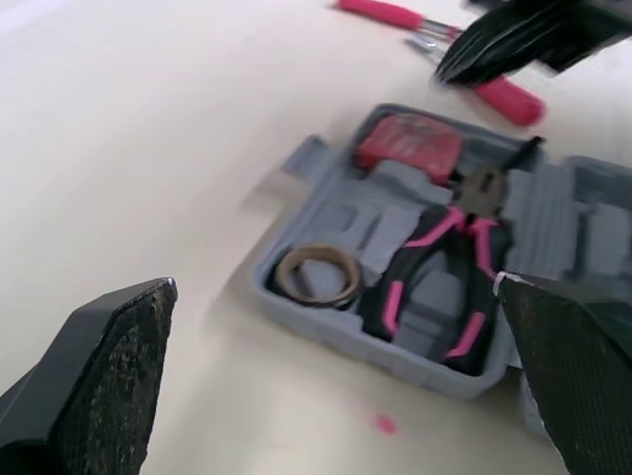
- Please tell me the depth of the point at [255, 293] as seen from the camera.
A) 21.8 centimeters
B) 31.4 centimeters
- A
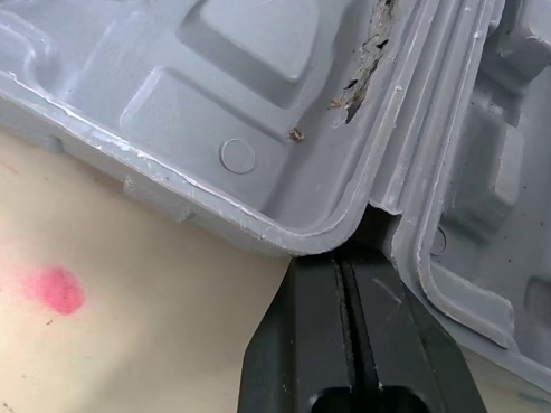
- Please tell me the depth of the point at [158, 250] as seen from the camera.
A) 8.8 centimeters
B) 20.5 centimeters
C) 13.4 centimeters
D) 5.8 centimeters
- A
